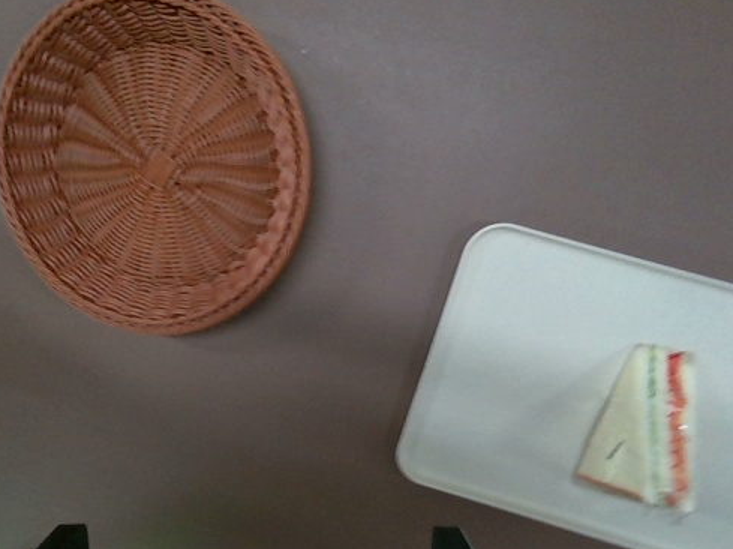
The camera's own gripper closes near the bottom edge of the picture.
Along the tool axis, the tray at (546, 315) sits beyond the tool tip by 368 millimetres.
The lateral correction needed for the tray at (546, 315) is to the right.
